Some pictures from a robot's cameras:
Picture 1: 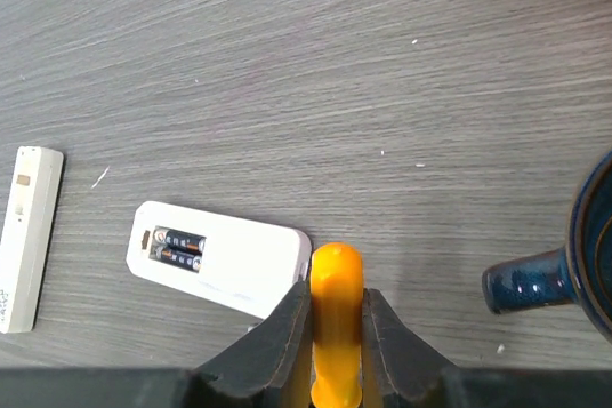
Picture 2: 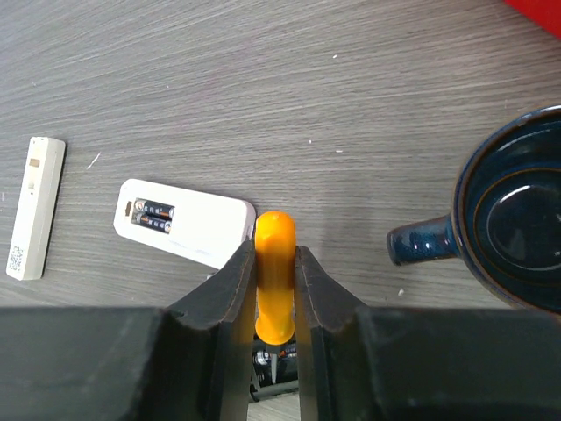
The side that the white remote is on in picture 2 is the left.
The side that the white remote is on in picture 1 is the left.
